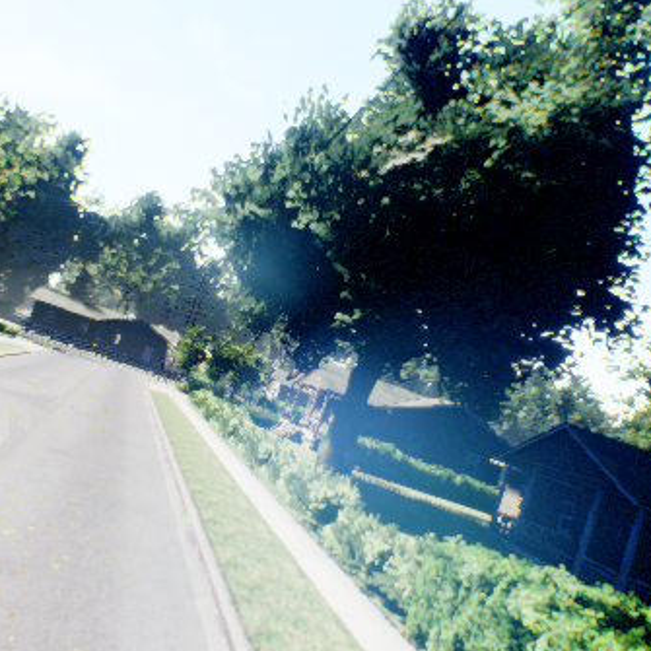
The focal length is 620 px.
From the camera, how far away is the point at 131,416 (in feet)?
88.9

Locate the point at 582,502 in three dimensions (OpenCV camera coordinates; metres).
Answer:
(13.08, 9.19, 33.08)

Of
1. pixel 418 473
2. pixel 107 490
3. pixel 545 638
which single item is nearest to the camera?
pixel 545 638

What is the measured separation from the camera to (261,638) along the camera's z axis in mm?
7943

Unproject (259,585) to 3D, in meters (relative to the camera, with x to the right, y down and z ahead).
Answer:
(-1.11, 4.27, 10.01)

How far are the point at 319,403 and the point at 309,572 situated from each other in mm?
49541

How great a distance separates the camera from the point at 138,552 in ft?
32.1

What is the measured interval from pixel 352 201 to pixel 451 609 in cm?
1622

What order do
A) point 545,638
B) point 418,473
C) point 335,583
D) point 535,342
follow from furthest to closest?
point 418,473 → point 535,342 → point 335,583 → point 545,638

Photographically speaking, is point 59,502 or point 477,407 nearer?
point 59,502

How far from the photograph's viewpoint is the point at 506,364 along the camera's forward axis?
2153cm

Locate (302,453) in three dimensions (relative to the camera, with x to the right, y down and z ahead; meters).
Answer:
(-1.61, 8.14, 38.97)

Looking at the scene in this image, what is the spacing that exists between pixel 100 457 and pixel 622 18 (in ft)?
74.2

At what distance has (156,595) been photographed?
8.35 meters

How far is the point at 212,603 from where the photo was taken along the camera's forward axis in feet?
29.0

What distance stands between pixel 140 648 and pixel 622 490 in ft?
62.9

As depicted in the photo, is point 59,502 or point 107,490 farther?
point 107,490

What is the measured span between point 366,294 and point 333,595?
17746 millimetres

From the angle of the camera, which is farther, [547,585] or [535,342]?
[535,342]

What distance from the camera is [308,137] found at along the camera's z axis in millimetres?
21891

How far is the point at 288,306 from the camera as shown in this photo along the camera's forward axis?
1194 inches

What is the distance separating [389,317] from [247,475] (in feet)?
27.9

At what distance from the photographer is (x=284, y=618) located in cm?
895
